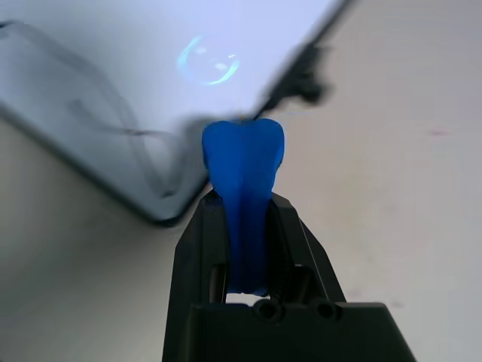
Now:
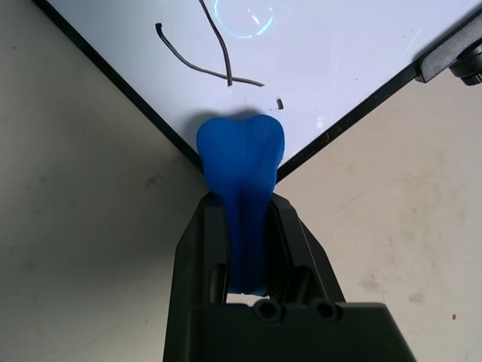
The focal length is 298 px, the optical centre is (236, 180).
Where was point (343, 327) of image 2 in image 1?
on the gripper
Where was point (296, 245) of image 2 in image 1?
on the gripper
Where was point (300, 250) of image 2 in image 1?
on the gripper
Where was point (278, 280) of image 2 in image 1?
on the gripper
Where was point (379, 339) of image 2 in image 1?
on the gripper
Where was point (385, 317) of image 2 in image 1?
on the gripper
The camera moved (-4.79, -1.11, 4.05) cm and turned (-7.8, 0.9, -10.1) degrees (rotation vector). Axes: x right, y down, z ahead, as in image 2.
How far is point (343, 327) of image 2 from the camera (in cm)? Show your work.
Same point in image 1: it moves with the camera, so can't triangulate
Estimated depth: about 6.4 cm
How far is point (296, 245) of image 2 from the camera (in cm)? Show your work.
Same point in image 1: it moves with the camera, so can't triangulate
Estimated depth: about 9.5 cm
